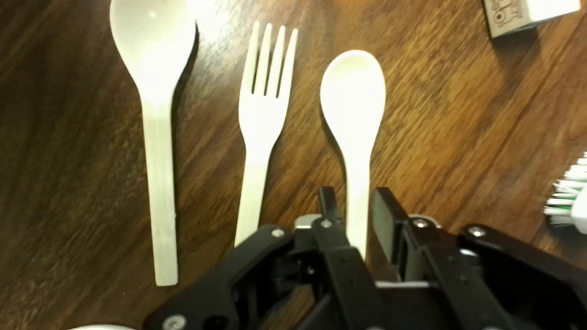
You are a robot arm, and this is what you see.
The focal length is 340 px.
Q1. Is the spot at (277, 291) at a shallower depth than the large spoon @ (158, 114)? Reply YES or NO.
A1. YES

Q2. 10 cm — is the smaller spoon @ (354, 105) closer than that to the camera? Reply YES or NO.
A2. NO

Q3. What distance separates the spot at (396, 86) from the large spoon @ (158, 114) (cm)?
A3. 12.6

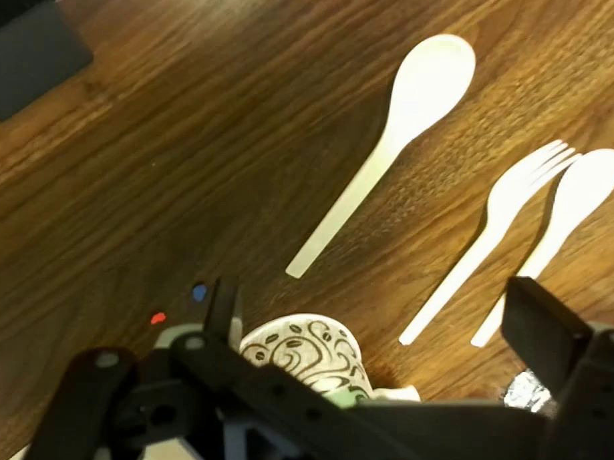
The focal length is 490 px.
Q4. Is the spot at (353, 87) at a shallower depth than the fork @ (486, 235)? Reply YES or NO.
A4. YES

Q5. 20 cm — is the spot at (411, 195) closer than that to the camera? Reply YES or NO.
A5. NO

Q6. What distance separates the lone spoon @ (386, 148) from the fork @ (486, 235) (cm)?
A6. 8.5

